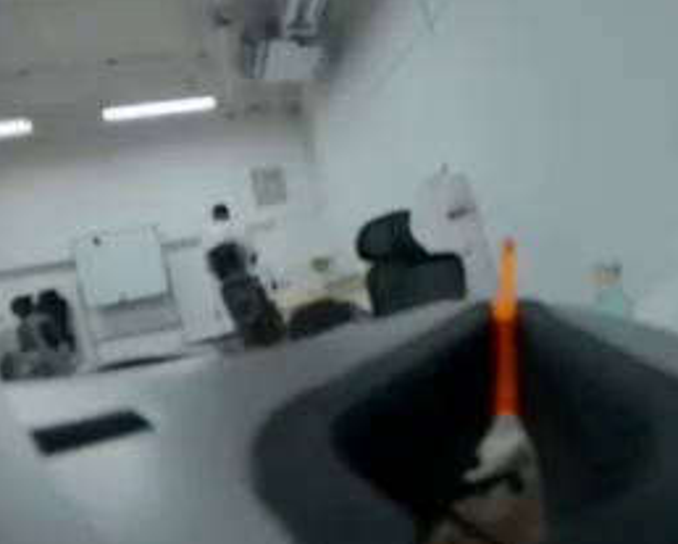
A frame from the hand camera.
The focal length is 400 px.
1. Need depth of the spot at <461, 243> from the camera. Use meters. Answer in a sentence.
The spot at <461, 243> has a depth from the camera of 1.94 metres.
2. Not the pixel distance, the real one: how far is the spot at <461, 243> from the spot at <363, 203>? Use meters. Answer in a sentence.
The straight-line distance between the spot at <461, 243> and the spot at <363, 203> is 2.05 metres.
3. How far is the spot at <455, 269> away from the spot at <350, 177>? Use meters. Answer in a sentence.
The actual distance between the spot at <455, 269> and the spot at <350, 177> is close to 3.01 metres.
4. Compute the depth of the spot at <214, 187> in camera coordinates. Use meters. Answer in a sentence.
The camera is separated from the spot at <214, 187> by 5.94 metres.
5. What distance is the spot at <342, 3> from the camera at? Use meters. Answer in a sentence.
The distance from the camera to the spot at <342, 3> is 3.03 metres.
6. the depth at the spot at <363, 203>? Use meters. Answer in a sentence.
The distance from the camera to the spot at <363, 203> is 3.88 metres.
7. If I'm looking through this camera, how far away is the spot at <455, 269>? Use meters. Answer in a sentence.
Relative to the camera, the spot at <455, 269> sits at a depth of 1.31 metres.
